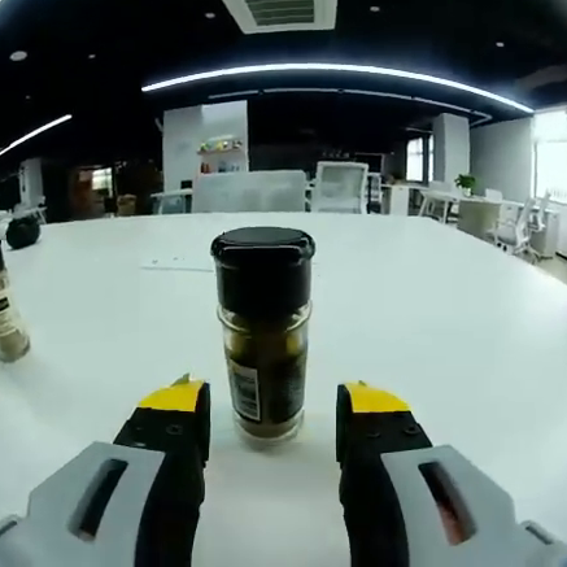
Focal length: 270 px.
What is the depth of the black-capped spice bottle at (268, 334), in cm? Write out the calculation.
Physical size ≈ 3.3 cm
Opposite edges: (223, 334), (308, 334)
Apparent size = 308 - 223 = 85 px
Depth = focal length * physical size / apparent size = 270 * 3.3 / 85 = 10.5 cm
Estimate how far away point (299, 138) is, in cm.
492.2
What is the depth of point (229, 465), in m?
0.110
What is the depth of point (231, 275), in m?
0.093
